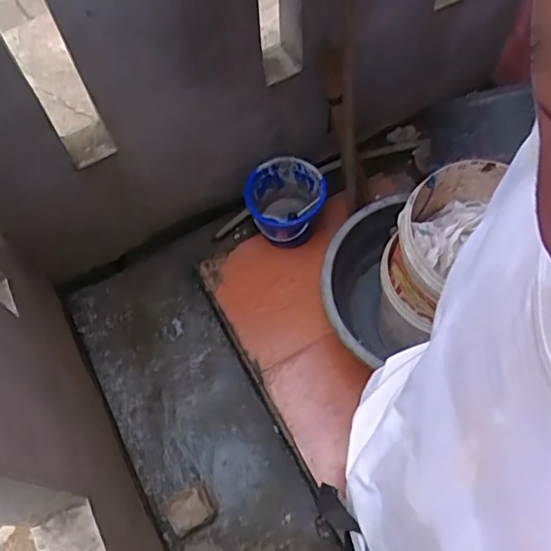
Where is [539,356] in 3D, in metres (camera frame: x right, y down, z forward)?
(0.122, 0.037, 0.269)

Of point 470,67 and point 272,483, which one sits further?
point 470,67

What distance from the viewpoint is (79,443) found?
130.9cm

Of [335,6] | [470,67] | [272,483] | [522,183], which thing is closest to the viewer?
[522,183]

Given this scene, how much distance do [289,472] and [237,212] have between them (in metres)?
0.835

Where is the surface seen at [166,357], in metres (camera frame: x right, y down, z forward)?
(-0.330, 0.249, 1.754)

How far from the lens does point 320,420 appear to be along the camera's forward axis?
1625 mm

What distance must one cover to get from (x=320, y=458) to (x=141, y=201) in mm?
878

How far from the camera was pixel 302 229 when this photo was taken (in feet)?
5.556

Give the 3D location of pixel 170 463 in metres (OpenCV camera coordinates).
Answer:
(-0.292, 0.520, 1.604)

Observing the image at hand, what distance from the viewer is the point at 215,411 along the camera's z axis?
1665 millimetres

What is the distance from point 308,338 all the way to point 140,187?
65.3cm

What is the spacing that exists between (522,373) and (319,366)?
1429 mm

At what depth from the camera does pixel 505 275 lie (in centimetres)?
31.4

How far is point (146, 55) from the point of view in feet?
4.022

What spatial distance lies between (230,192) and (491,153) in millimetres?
786

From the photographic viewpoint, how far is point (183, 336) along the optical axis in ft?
5.859

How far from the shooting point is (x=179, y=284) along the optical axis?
1837mm

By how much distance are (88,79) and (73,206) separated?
1.379ft

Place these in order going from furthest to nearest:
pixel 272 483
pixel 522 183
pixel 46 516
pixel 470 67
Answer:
pixel 470 67 > pixel 272 483 > pixel 46 516 > pixel 522 183

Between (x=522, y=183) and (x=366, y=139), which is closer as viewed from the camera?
(x=522, y=183)

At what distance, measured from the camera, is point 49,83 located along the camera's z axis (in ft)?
7.417
